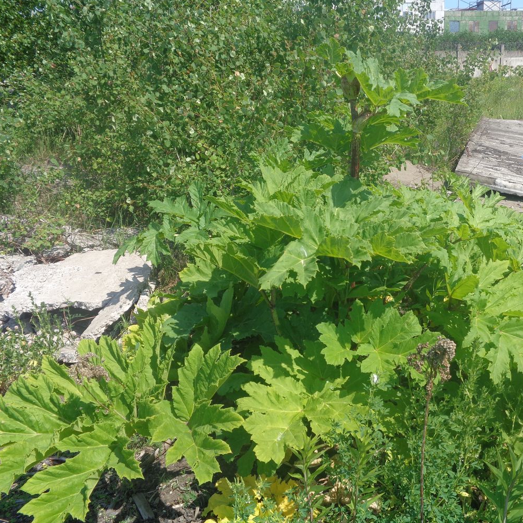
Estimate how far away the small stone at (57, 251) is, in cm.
427.3
